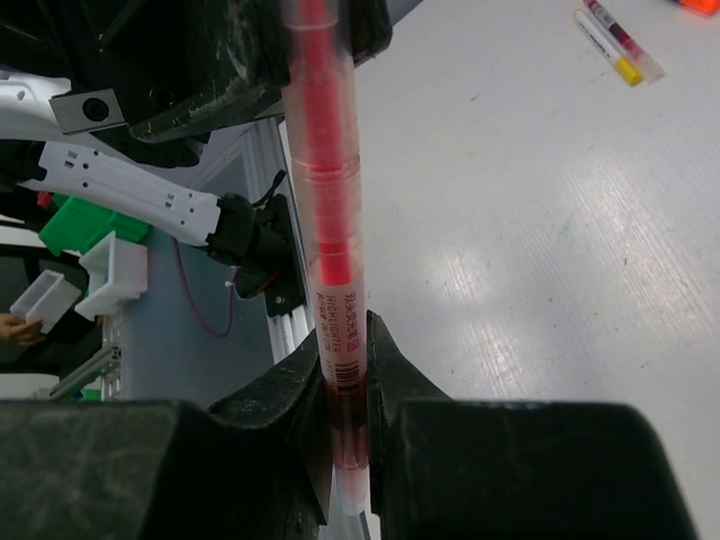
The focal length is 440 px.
camera depth of the surface at (623, 146) (centimetres) = 43.4
far object the surface at (488, 176) vs the surface at (295, 357) = surface at (488, 176)
the surface at (145, 54) distance to camera (centimetres) = 10.1
lens-to-surface at (597, 459) distance (centimetres) = 3.2
depth reading for the surface at (699, 57) (centimetres) = 41.5
d(the surface at (597, 459), the surface at (699, 57)) (centimetres) = 52.9
Euclidean distance the surface at (488, 176) to the surface at (264, 205) (centimetres) = 38.3
the surface at (264, 205) depth estimate (centimetres) = 73.7
